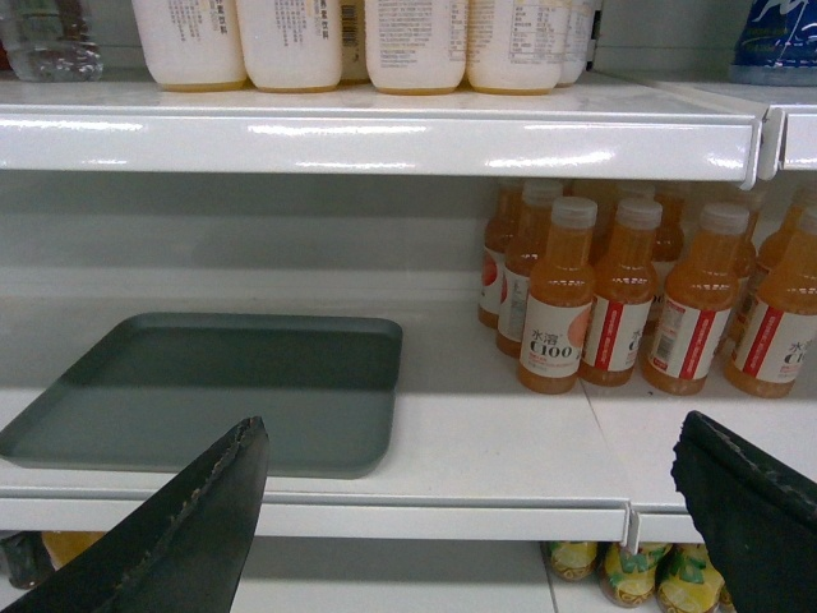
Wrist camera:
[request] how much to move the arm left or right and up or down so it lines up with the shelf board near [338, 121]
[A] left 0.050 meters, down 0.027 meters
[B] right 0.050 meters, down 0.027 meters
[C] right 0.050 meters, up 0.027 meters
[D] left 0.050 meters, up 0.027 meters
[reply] [D] left 0.050 meters, up 0.027 meters
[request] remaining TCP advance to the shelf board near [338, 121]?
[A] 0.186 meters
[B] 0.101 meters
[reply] [A] 0.186 meters
